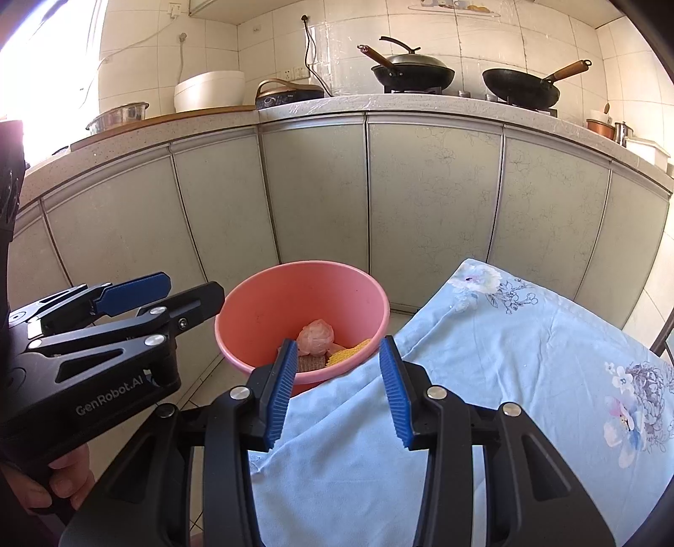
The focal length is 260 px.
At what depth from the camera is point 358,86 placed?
3.463ft

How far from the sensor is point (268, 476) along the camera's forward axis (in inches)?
5.99

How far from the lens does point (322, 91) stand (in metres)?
0.86

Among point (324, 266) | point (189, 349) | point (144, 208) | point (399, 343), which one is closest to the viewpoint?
point (399, 343)

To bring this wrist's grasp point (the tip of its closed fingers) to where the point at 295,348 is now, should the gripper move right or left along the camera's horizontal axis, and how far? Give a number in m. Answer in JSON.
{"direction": "left", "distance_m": 0.021}

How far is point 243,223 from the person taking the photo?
2.691 feet

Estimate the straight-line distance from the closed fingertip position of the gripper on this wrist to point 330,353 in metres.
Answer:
0.33

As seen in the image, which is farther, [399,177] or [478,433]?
[399,177]

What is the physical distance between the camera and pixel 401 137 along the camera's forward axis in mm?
640

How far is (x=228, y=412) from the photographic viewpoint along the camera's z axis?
66 mm

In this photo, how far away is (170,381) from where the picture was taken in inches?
2.71

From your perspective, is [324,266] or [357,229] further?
[357,229]

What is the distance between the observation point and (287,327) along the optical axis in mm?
448

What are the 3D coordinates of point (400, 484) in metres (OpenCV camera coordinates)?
(0.048, 0.159, 0.148)

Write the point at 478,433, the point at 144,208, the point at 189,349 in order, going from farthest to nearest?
the point at 189,349
the point at 144,208
the point at 478,433

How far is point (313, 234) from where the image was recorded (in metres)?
0.94

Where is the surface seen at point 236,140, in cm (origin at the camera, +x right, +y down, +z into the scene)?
(-32.3, -43.7, 69.7)

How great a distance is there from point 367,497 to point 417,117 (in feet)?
2.56

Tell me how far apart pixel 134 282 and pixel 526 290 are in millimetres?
442

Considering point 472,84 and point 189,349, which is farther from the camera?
point 472,84

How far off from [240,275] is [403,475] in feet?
2.67

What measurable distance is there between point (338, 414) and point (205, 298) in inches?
5.83

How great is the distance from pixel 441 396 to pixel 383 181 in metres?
0.74

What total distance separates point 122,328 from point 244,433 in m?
0.06

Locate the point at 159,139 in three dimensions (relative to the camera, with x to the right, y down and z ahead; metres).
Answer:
(-0.424, -0.327, 0.439)

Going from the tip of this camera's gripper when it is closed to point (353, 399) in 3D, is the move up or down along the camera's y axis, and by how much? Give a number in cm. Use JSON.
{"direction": "down", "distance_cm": 7.1}

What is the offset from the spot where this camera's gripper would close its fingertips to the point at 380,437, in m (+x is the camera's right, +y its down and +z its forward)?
(0.034, 0.097, 0.056)
